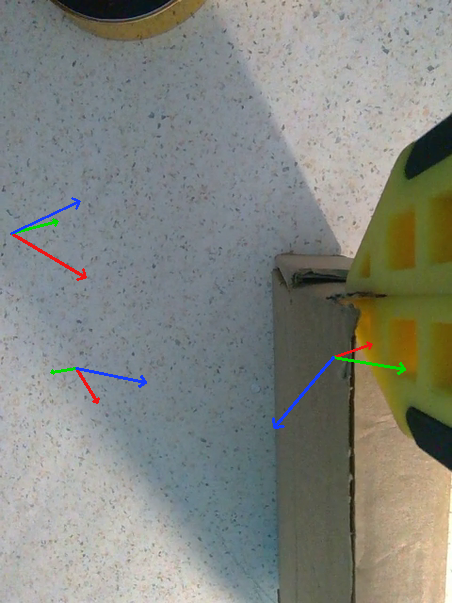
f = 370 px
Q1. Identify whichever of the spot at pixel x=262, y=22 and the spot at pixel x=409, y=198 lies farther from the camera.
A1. the spot at pixel x=262, y=22

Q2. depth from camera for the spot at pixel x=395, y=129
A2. 24.9 cm

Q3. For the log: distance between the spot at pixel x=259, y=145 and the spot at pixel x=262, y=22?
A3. 8.0 cm

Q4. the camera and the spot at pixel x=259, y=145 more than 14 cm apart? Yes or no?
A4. yes

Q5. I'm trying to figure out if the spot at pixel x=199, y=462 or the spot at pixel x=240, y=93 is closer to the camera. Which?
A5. the spot at pixel x=240, y=93

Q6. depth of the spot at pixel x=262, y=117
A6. 25.9 cm

